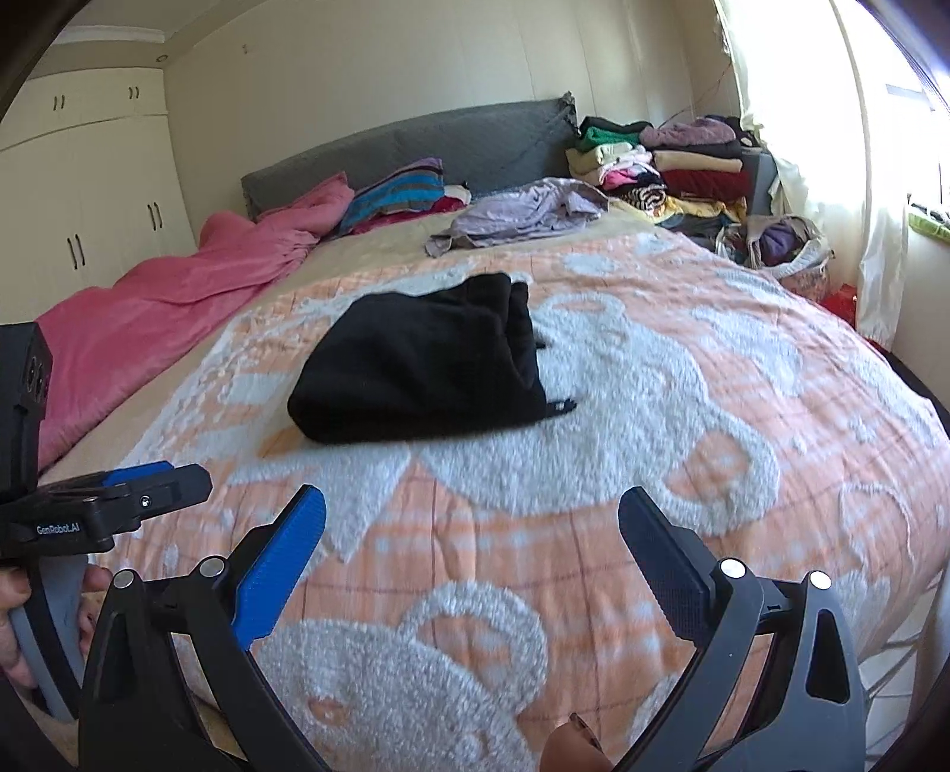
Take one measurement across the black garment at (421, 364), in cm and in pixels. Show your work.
Real size ~ 19.2 cm
Edges: (295, 387), (536, 344)
Size in pixels = sqrt((536 - 295)**2 + (387 - 344)**2) = 245 px
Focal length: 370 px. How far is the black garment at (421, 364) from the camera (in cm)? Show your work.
Distance from the camera = focal length * real size / size in pixels = 370 * 19.2 / 245 = 29.0 cm
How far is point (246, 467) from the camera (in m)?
0.267
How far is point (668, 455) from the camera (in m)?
0.206
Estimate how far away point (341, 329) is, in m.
0.308
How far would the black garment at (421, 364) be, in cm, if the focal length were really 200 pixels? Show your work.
Distance from the camera = focal length * real size / size in pixels = 200 * 19.2 / 245 = 15.7 cm
